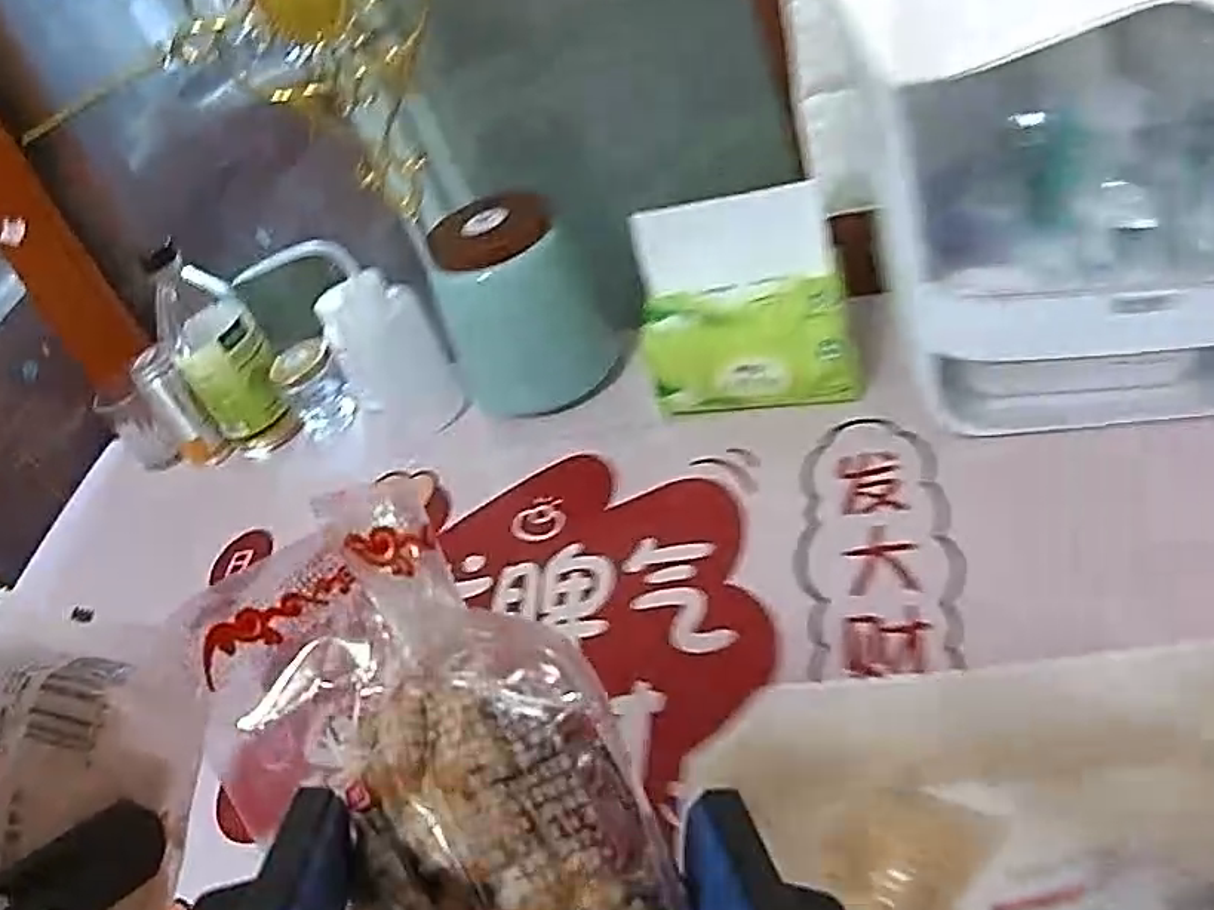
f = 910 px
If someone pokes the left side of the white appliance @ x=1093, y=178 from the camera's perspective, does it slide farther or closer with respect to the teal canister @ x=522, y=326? farther
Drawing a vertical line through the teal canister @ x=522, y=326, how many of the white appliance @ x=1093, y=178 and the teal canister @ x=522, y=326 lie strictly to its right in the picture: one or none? one
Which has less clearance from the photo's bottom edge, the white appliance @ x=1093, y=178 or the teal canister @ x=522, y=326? the teal canister
